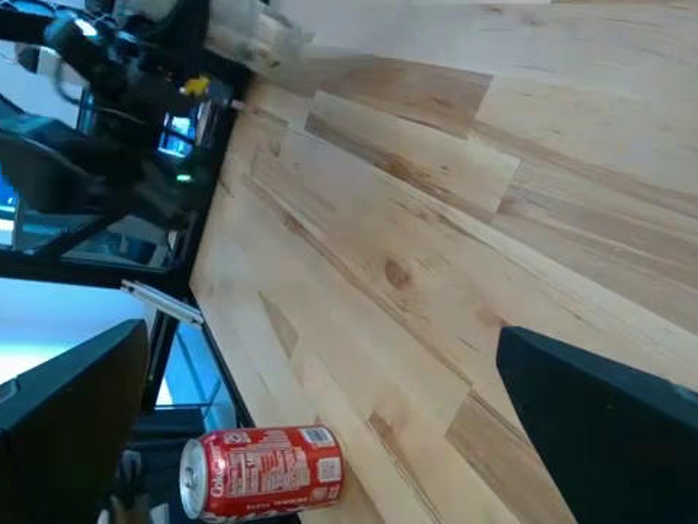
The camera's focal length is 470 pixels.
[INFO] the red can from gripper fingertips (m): 0.276
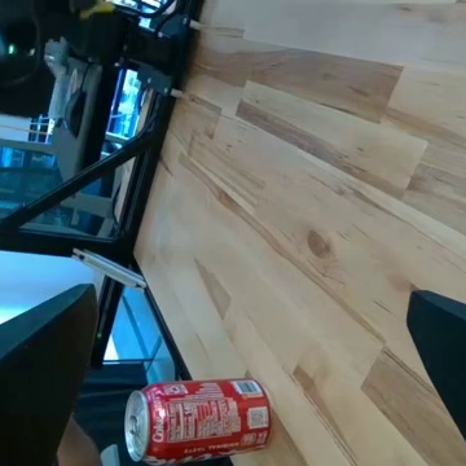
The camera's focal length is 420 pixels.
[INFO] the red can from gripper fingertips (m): 0.276
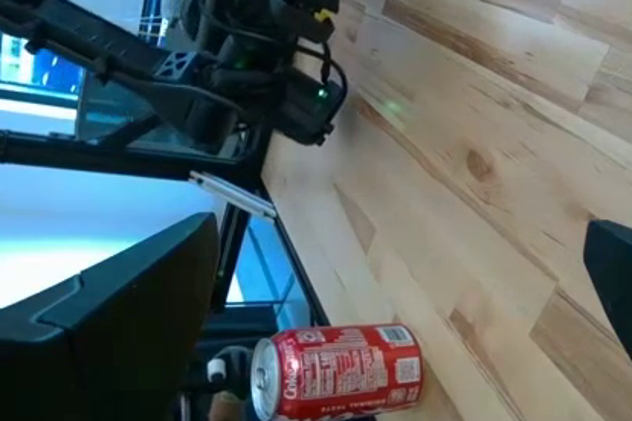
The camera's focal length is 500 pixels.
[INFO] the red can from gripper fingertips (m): 0.276
